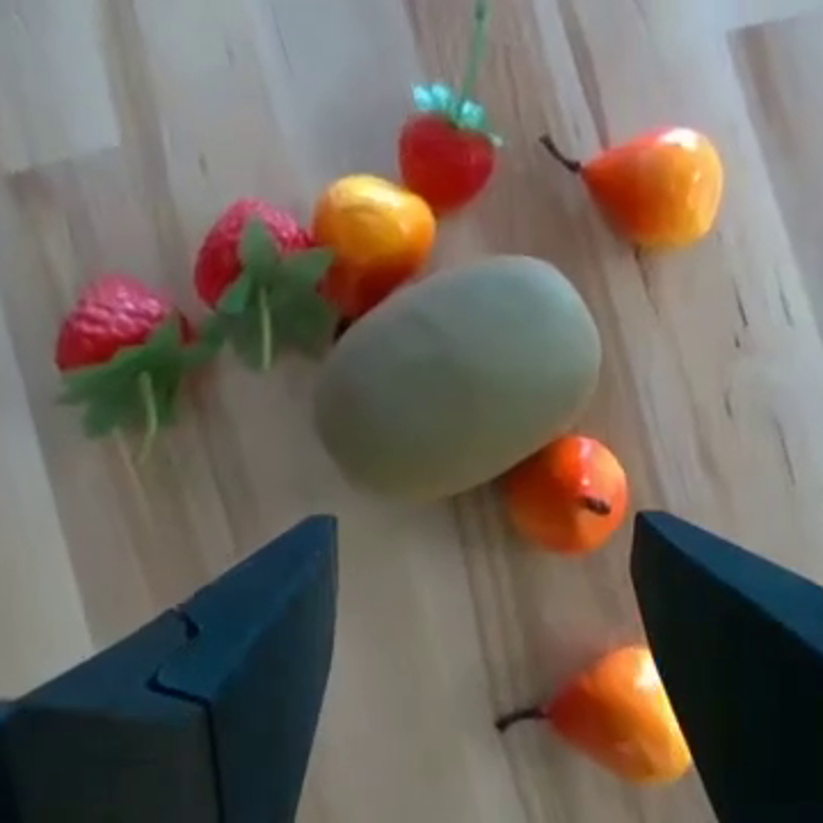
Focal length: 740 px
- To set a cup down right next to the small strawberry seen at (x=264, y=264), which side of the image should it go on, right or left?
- left
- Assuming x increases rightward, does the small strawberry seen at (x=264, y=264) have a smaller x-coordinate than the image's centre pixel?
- yes
